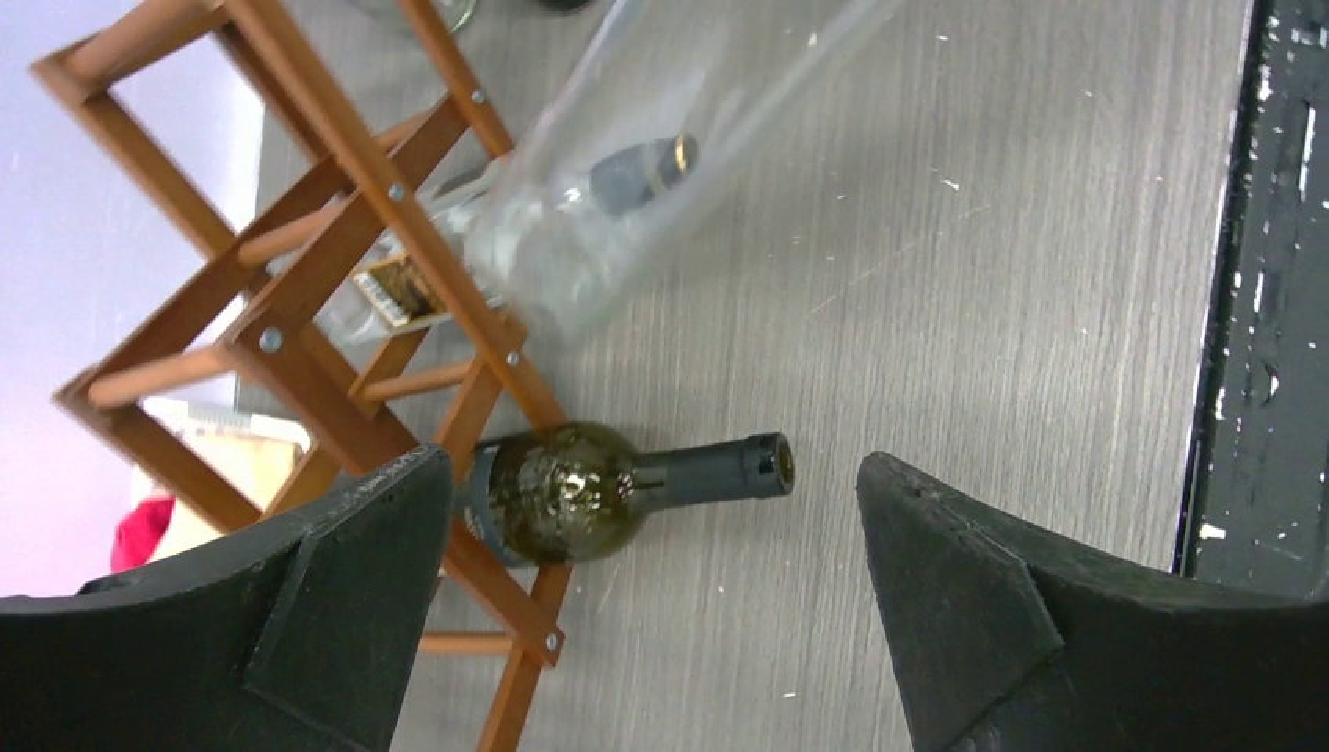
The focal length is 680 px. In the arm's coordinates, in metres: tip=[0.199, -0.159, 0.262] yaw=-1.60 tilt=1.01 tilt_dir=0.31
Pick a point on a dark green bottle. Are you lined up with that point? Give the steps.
Dark green bottle: pixel (611, 489)
Spot straight below the gripper: (874, 435)
Offset right in the picture ~ -0.105 m
Offset up in the picture ~ -0.026 m
Picture right, in the arm's axes = (cos(yaw), sin(yaw)) = (cos(-1.60), sin(-1.60)) = (-0.029, -1.000)
Picture up, in the arm's axes = (-sin(yaw), cos(yaw)) = (1.000, -0.029)
Move = offset right * picture right + offset up * picture up = -0.105 * (-0.029, -1.000) + (-0.026) * (1.000, -0.029) = (-0.023, 0.106) m
Goal = tip + move = (0.199, -0.159) + (-0.023, 0.106) = (0.176, -0.053) m
Distance to move = sqrt((-0.023)**2 + 0.106**2) = 0.108 m
Lined up (within 0.02 m)? 0.108 >= 0.02, so no
